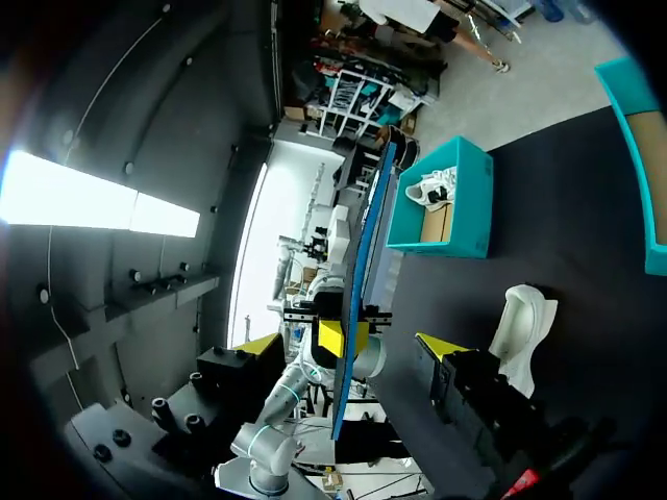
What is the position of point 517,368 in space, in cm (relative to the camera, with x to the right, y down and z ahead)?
(27.1, 18.1, 24.2)

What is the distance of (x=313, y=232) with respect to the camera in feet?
13.961

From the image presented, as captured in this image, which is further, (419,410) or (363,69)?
(363,69)

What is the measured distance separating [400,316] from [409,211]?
0.416 m

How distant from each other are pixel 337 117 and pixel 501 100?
351.8 centimetres

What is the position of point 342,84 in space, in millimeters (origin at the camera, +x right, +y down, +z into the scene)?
(-122, -2637, 2610)

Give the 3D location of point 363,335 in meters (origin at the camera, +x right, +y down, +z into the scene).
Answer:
(0.012, 0.076, 0.198)

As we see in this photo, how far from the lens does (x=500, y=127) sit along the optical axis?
4.114 ft

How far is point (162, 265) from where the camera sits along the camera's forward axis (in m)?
2.514

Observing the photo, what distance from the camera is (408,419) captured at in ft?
1.892

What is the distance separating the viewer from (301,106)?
373.1cm

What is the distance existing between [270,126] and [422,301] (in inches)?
206.10

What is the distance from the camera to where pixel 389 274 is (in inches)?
41.55

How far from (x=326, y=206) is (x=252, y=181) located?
6.352ft

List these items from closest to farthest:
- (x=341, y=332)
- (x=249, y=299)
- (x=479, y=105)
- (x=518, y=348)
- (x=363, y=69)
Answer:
(x=341, y=332)
(x=518, y=348)
(x=479, y=105)
(x=363, y=69)
(x=249, y=299)

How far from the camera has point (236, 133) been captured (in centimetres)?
391.4

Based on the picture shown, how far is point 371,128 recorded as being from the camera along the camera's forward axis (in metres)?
4.030

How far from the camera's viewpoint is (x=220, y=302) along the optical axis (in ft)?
14.560

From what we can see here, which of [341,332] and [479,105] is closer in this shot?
[341,332]

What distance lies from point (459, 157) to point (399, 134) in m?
1.265

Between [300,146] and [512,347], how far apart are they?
5240 mm

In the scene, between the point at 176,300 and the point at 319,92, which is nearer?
the point at 176,300

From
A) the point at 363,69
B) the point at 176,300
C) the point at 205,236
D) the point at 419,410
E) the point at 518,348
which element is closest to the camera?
the point at 518,348
